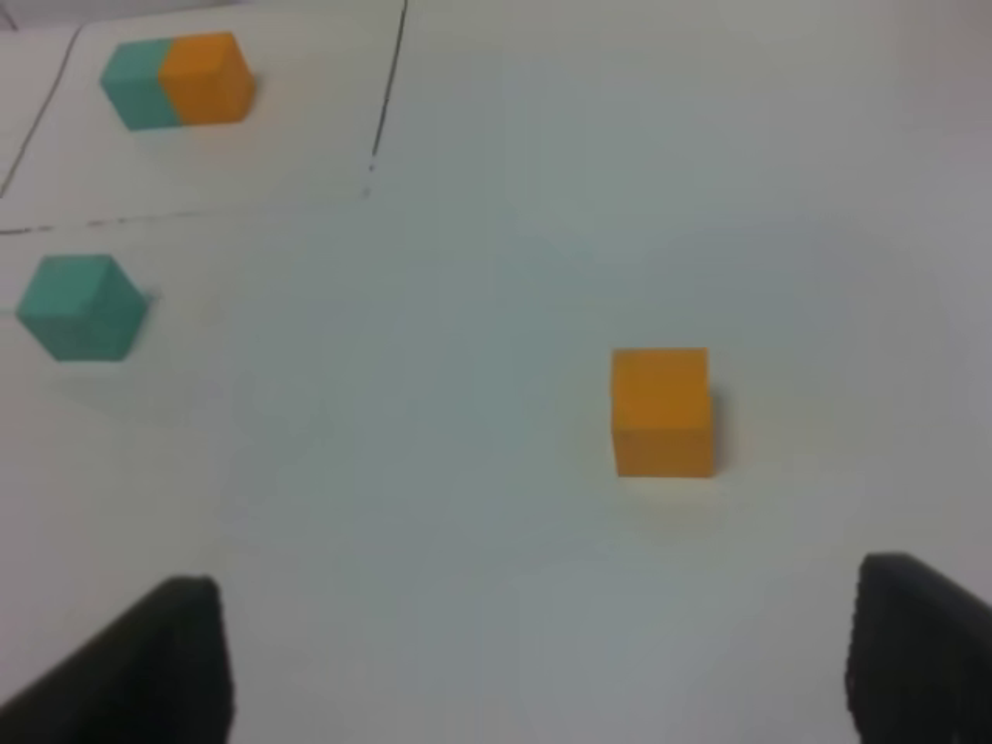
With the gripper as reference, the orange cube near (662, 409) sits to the right.
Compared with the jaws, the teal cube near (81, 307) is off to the left.
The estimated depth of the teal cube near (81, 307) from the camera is 470 millimetres.
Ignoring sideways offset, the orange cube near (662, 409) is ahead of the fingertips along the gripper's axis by 241 millimetres.
